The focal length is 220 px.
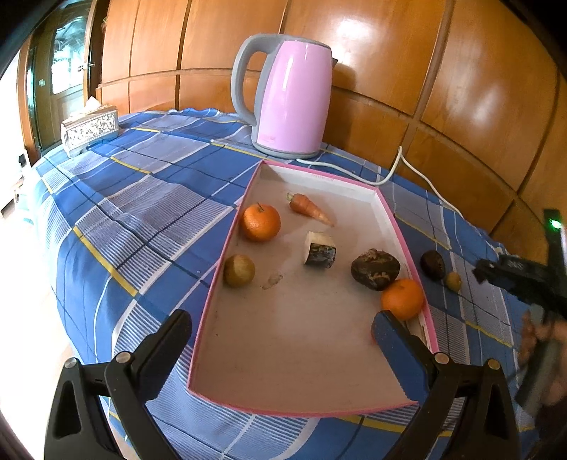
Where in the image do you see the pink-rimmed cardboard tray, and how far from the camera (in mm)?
[235, 228], 197 mm

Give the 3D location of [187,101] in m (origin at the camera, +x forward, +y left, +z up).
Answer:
(0.588, 0.328, 0.508)

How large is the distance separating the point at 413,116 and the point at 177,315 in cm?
57.3

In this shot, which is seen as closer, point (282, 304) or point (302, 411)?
point (302, 411)

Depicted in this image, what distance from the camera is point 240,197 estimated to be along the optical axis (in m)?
0.27

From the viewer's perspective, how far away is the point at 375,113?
41.6 centimetres

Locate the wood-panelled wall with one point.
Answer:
(408, 60)

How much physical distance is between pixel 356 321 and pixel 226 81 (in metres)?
0.69

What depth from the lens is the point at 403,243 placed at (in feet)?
0.73

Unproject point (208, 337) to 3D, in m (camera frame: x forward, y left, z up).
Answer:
(0.142, 0.053, -0.066)

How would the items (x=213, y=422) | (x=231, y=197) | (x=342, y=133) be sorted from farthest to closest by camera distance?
(x=342, y=133), (x=231, y=197), (x=213, y=422)

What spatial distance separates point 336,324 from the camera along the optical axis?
17.0 centimetres

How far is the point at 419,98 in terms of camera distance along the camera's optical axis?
34.0cm

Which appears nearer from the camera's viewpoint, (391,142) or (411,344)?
(411,344)

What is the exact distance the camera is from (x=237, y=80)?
284 millimetres

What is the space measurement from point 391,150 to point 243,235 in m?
0.45

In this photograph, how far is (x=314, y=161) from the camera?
402mm

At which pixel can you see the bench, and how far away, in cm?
(135, 198), 24.0 cm

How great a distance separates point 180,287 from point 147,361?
0.11m

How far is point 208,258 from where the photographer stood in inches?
7.62
